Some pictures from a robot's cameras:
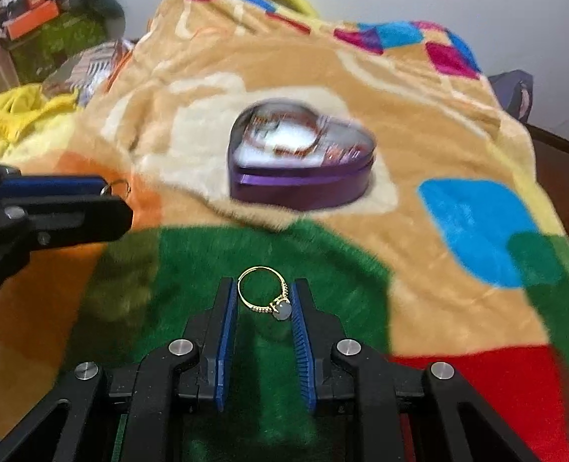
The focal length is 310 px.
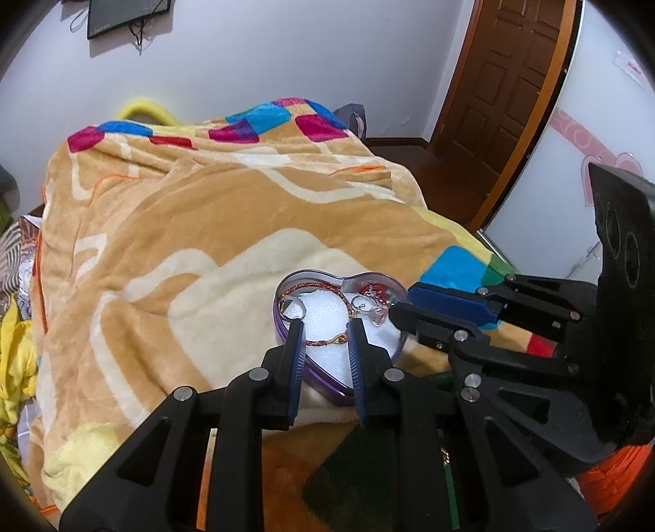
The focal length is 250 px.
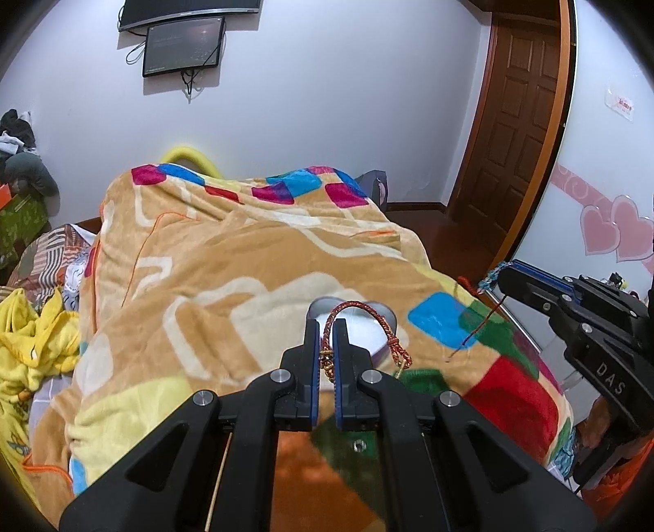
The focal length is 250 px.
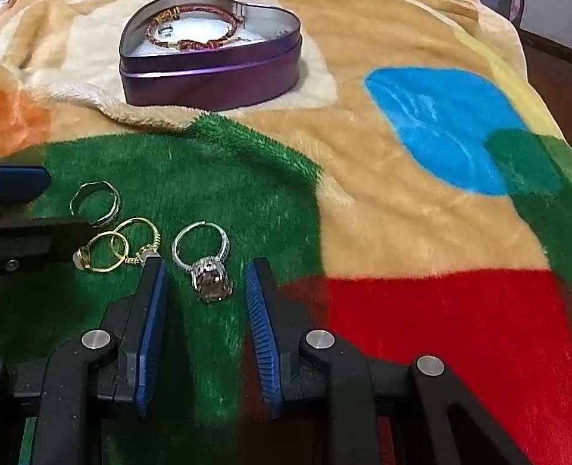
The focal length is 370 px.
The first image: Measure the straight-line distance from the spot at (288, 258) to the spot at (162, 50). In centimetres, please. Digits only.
53.2
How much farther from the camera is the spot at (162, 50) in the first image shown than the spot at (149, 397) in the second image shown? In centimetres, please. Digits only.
36.1
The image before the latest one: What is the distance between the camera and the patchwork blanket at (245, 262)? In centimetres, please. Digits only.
33.4
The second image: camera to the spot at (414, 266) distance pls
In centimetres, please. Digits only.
24.7
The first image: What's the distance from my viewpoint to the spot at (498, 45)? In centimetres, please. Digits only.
98.5
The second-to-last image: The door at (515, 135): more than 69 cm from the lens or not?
Yes
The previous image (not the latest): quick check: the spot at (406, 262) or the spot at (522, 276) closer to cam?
spot at (522, 276)
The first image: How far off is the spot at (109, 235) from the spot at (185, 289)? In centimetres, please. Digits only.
5.5
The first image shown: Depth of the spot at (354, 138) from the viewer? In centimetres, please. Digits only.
20.8
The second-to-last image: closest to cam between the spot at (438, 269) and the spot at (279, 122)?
spot at (279, 122)
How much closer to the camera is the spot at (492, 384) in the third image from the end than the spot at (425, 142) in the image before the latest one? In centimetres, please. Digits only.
159.9
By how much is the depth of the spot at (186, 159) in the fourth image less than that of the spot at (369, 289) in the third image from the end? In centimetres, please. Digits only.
5.4
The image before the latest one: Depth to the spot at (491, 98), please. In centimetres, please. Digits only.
133.8
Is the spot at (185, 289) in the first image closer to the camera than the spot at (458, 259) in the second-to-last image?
Yes
